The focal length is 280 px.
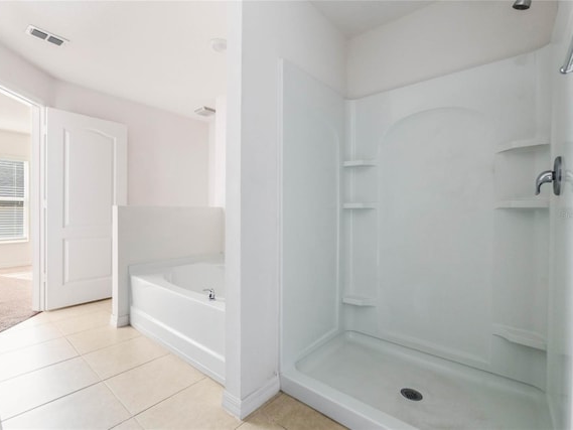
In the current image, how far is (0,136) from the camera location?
475 centimetres

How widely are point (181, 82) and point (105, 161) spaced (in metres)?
1.29

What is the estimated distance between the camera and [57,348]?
2.01 metres

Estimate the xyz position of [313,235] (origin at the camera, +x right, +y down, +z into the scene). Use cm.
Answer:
(18, 13, 189)

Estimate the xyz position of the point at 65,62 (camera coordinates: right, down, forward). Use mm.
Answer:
(-2108, -1450, 2601)

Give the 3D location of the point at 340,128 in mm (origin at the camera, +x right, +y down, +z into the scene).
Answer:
(404, -653, 2145)

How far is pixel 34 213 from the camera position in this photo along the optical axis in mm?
2757

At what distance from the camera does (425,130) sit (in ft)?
6.35

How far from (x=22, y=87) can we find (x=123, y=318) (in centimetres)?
232

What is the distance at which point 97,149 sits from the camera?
3135 millimetres

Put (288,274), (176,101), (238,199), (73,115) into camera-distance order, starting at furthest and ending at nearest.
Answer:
(176,101) > (73,115) > (288,274) > (238,199)

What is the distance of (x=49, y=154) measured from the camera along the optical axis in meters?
2.79

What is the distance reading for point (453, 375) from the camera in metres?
1.74

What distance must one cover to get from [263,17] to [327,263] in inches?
61.2

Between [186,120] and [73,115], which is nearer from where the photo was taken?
[73,115]

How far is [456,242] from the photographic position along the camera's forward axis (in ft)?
6.02

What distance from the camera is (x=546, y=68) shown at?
1.52m

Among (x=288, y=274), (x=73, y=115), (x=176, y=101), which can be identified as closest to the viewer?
(x=288, y=274)

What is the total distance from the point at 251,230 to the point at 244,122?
548mm

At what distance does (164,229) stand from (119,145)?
4.53ft

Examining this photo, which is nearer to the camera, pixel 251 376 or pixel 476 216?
pixel 251 376

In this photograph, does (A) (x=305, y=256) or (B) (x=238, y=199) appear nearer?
(B) (x=238, y=199)

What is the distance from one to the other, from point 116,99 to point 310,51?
9.21 feet
